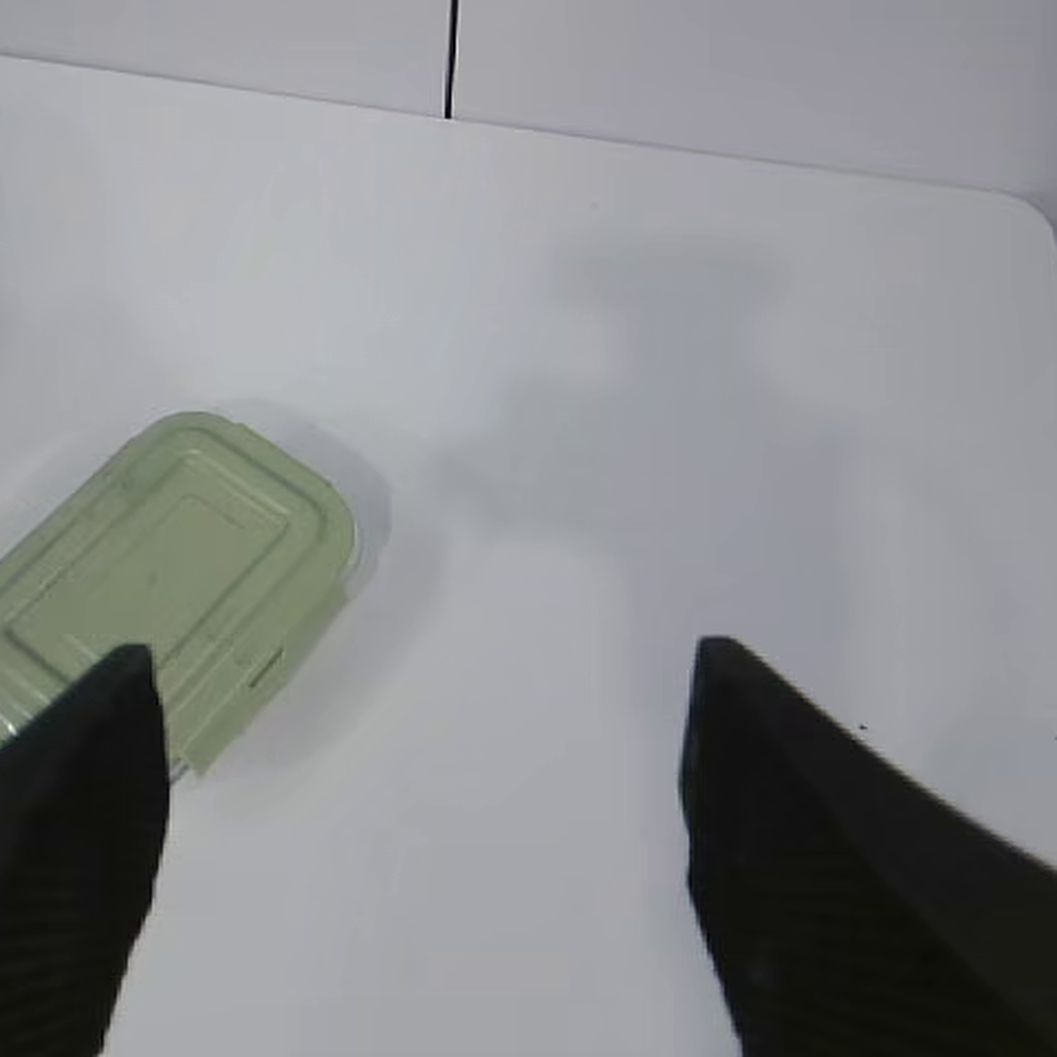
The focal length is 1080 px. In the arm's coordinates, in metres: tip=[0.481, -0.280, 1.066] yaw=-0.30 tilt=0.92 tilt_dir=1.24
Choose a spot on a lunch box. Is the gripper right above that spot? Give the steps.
Lunch box: pixel (155, 582)
Where the gripper would land: (377, 956)
Offset right in the picture ≈ -0.080 m
Offset up in the picture ≈ 0.118 m
Picture right, in the arm's axes = (cos(yaw), sin(yaw)) = (cos(-0.30), sin(-0.30)) = (0.955, -0.296)
Picture up, in the arm's axes = (-sin(yaw), cos(yaw)) = (0.296, 0.955)
Move = offset right × picture right + offset up × picture up = -0.080 × (0.955, -0.296) + 0.118 × (0.296, 0.955) = (-0.041, 0.136) m
New position = tip + move = (0.481, -0.280) + (-0.041, 0.136) = (0.440, -0.144) m
Length of the move = √((-0.041)² + 0.136²) = 0.142 m
Lined up (within 0.02 m)? 0.142 ≥ 0.02, so no
